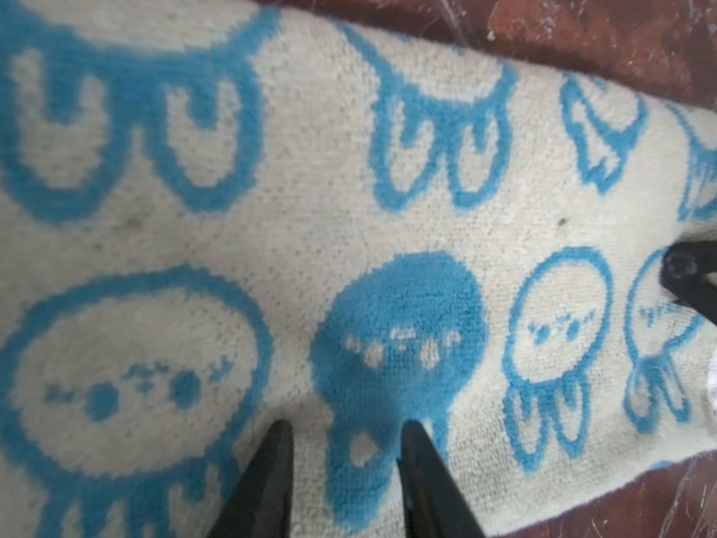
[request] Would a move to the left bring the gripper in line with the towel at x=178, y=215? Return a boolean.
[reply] true
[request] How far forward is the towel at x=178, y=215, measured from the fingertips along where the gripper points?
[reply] About 0.010 meters, forward only.
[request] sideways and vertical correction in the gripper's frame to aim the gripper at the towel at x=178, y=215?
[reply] It's 0.033 meters to the left and 0.054 meters up in the gripper's frame.
